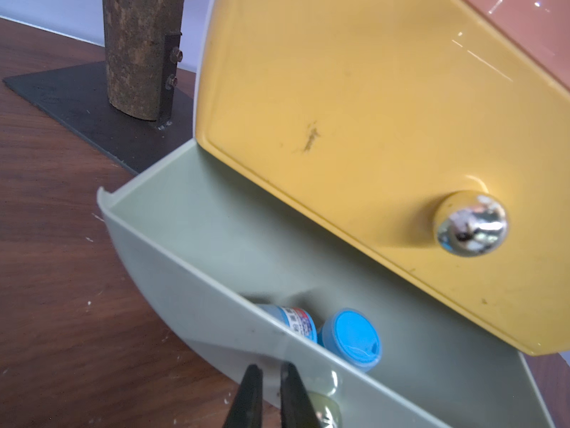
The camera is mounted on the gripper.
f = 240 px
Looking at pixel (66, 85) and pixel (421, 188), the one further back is pixel (66, 85).
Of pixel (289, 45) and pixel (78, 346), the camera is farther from pixel (78, 346).
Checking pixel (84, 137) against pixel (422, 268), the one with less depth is pixel (422, 268).
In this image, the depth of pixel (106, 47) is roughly 20cm.
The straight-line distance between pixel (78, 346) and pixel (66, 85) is 22cm.
